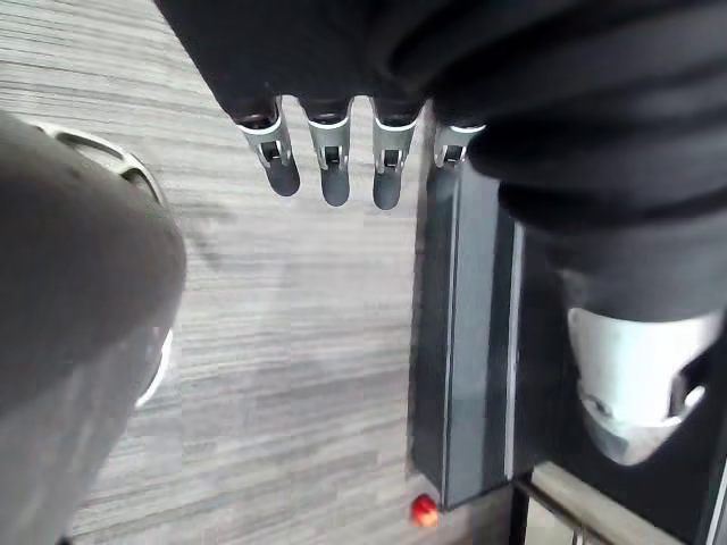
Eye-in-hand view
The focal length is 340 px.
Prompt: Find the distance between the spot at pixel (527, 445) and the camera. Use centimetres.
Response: About 69.4 cm

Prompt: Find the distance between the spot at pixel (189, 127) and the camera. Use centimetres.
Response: About 51.0 cm

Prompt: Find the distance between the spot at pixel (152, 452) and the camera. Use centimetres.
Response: About 52.6 cm

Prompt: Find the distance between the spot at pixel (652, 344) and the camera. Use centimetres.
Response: About 8.0 cm

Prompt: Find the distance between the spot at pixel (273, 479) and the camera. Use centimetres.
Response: About 60.9 cm

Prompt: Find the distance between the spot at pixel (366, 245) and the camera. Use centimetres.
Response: About 64.7 cm

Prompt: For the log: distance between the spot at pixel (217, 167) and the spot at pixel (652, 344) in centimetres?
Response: About 57.5 cm

